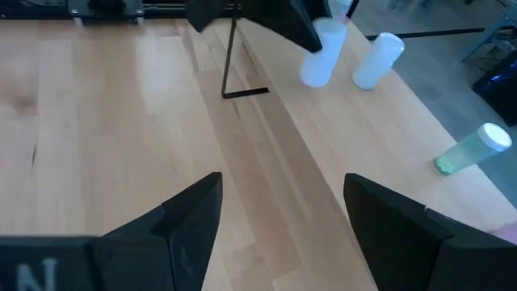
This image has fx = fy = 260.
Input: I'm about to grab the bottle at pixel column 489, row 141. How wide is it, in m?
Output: 0.027 metres
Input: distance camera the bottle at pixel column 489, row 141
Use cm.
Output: 23.6 centimetres
